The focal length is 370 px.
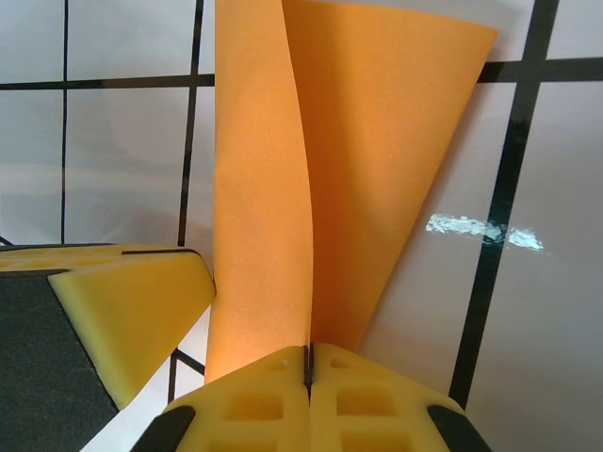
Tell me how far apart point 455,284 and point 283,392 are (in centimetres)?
4.3

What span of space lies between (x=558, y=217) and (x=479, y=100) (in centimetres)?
2.8

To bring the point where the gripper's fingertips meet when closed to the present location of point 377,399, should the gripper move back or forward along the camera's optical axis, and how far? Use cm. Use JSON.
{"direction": "back", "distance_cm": 2.3}

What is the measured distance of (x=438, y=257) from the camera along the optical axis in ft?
0.271

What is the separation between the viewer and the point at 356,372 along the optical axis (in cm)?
7.5

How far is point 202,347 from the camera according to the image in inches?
5.26

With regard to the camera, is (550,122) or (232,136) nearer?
(550,122)

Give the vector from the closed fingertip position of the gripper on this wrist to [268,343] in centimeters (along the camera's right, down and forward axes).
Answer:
(-1.1, -0.3, 0.9)

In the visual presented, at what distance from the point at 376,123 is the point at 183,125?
0.255 ft

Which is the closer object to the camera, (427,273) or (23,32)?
(427,273)

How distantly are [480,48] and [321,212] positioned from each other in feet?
0.153

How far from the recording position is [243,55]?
0.311 feet

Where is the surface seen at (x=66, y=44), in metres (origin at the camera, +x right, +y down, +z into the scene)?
(-0.114, -0.090, 0.179)

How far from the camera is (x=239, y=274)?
0.103 metres

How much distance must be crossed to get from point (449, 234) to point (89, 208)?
0.536ft

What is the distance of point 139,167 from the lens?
0.148m

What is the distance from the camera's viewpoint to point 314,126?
0.087 meters

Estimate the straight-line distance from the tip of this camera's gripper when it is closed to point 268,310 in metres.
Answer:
0.018

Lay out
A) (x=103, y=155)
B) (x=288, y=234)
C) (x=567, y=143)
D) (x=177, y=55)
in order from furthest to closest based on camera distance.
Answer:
1. (x=103, y=155)
2. (x=177, y=55)
3. (x=288, y=234)
4. (x=567, y=143)

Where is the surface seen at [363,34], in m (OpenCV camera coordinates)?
(0.013, -0.042, 0.080)

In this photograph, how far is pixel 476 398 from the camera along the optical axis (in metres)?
0.080

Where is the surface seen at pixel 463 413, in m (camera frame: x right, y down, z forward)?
(0.027, 0.030, 0.061)

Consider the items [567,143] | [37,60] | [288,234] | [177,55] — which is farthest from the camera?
[37,60]

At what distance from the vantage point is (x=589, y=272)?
0.067 metres

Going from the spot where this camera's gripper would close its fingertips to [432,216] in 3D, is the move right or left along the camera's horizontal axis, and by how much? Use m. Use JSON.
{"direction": "right", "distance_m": 0.027}

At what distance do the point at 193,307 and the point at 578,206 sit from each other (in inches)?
3.68

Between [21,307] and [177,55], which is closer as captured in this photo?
[21,307]
